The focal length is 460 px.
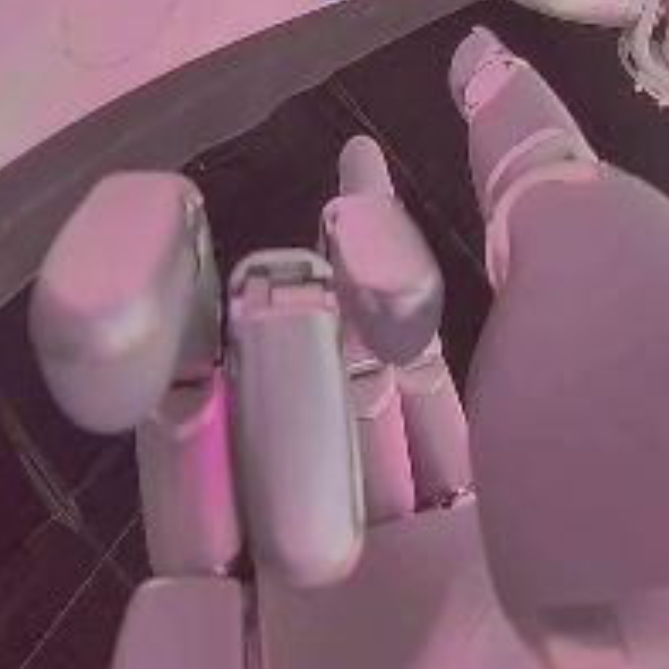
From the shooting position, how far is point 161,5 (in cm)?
20.2

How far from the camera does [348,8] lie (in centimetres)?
36.4

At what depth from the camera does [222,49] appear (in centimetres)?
28.2

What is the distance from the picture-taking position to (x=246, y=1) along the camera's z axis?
25.3 cm

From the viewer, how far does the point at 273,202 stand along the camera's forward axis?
86.5 cm

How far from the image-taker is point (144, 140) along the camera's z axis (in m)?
0.286

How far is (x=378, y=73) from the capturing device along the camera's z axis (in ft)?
2.979

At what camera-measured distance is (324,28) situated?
36.1cm
